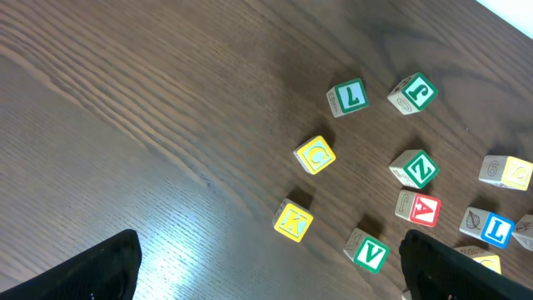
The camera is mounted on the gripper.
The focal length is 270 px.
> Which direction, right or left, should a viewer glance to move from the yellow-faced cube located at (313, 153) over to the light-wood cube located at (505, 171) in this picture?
right
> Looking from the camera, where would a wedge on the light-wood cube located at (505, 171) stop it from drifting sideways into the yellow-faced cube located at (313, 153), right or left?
left
